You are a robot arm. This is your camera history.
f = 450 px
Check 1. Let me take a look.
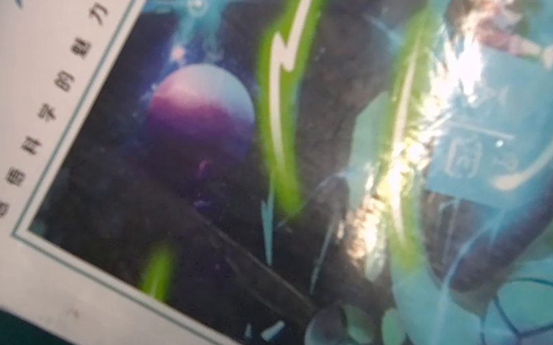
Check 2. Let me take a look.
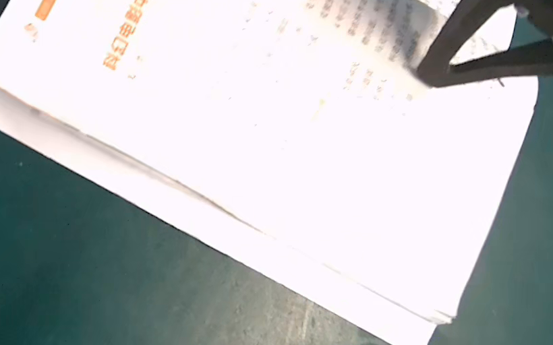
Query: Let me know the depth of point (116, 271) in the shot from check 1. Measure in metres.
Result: About 0.09 m.
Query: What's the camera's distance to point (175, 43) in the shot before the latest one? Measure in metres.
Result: About 0.08 m.
